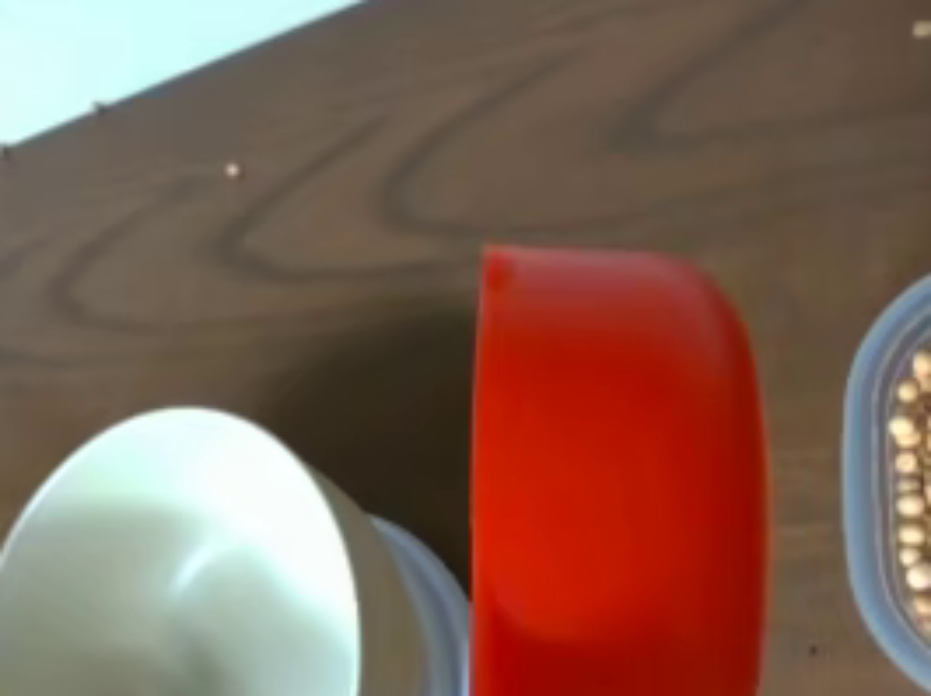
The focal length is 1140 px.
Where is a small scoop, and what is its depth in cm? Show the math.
Location: (621, 519)
Opposite edges: (475, 551), (765, 557)
Size in pixels = √((765 − 475)² + (557 − 551)²) = 290 px
Real size ≈ 2.6 cm
Distance = focal length × real size / size in pixels = 1140 × 2.6 / 290 = 10.2 cm
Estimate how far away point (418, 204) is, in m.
0.469
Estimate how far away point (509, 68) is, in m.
0.460
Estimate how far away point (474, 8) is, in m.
0.477
